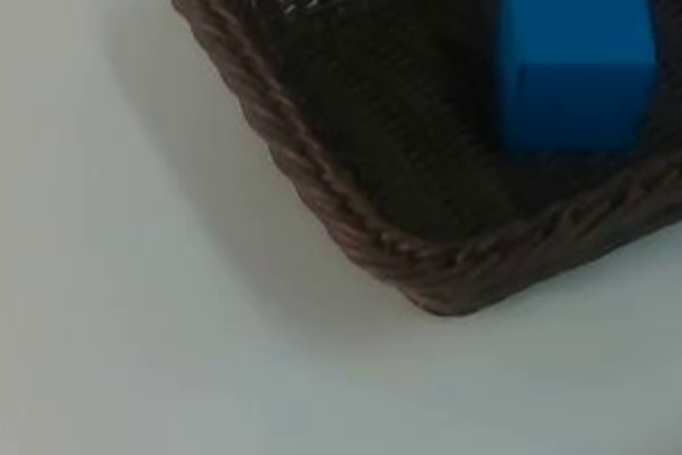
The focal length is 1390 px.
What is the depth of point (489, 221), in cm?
51.2
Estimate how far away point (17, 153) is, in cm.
53.4
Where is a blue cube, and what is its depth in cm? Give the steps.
Position in the image: (578, 46)
Edges: (498, 55), (655, 55)
Span in pixels = 655 - 498 = 157 px
Real span ≈ 5.6 cm
Distance from the camera = focal length · real span / span in pixels = 1390 · 5.6 / 157 = 49.6 cm
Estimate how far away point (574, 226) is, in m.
0.447
